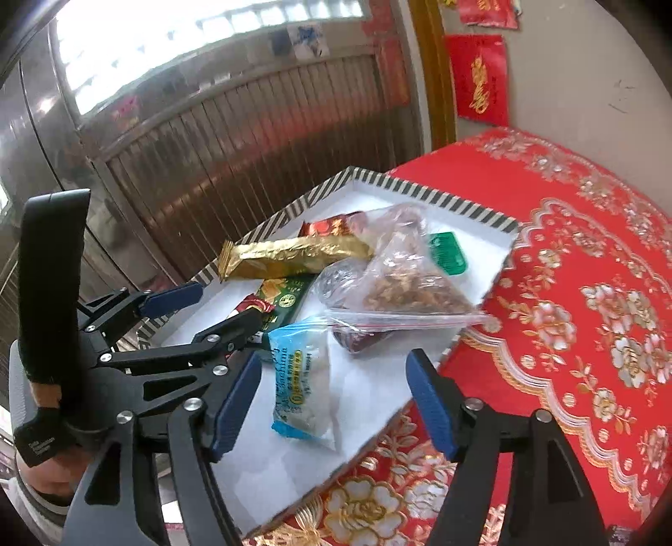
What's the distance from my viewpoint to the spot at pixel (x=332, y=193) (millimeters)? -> 313
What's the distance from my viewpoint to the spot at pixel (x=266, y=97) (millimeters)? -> 377
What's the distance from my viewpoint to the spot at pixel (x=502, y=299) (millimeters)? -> 183
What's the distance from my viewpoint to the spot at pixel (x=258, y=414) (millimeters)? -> 170
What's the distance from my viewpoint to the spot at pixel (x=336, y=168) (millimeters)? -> 552
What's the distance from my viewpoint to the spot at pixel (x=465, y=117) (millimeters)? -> 543
